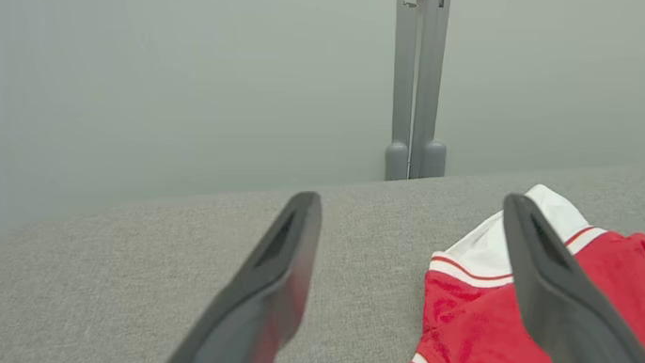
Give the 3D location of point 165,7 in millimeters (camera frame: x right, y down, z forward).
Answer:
(-206, -234, 651)

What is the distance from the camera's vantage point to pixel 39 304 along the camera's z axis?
375 mm

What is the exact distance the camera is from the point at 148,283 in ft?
1.24

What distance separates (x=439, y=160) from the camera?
0.81 meters

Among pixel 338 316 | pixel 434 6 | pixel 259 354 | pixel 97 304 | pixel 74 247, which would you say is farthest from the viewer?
pixel 434 6

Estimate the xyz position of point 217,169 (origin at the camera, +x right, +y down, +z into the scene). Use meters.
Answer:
(-0.170, -0.020, 0.798)

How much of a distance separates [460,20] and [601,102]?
320mm

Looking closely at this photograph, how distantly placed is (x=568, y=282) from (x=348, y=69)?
666mm

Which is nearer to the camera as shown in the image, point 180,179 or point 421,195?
point 421,195

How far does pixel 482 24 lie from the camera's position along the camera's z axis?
0.68 metres

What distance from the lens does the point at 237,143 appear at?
0.77m

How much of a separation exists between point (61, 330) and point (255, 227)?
15.9 centimetres

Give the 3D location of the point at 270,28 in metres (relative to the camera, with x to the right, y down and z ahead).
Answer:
(-0.072, -0.217, 0.672)

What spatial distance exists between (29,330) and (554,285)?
15.08 inches

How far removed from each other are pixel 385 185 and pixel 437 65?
12.55 inches

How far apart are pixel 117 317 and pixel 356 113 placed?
0.50 meters

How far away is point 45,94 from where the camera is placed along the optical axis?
71.0 cm

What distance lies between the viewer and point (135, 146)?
2.511 feet

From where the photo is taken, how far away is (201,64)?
2.290ft

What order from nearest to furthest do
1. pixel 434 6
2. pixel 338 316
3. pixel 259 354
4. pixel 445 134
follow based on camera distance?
pixel 259 354, pixel 338 316, pixel 434 6, pixel 445 134

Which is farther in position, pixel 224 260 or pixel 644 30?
pixel 644 30

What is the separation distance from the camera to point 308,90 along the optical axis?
28.67 inches

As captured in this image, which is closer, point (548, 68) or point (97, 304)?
point (97, 304)
